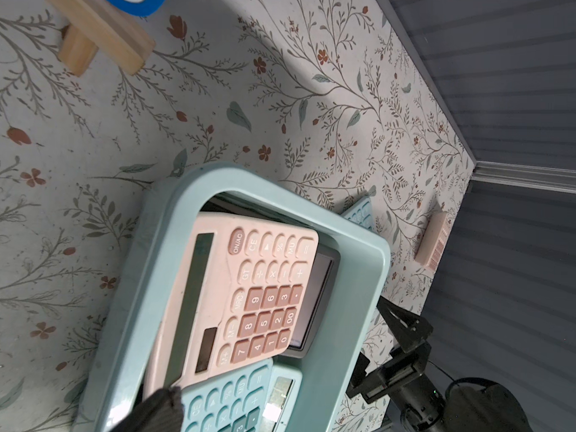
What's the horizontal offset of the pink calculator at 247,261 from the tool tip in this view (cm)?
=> left: 4.5 cm
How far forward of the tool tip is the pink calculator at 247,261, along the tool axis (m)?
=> 0.117 m
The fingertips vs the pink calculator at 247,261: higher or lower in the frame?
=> lower
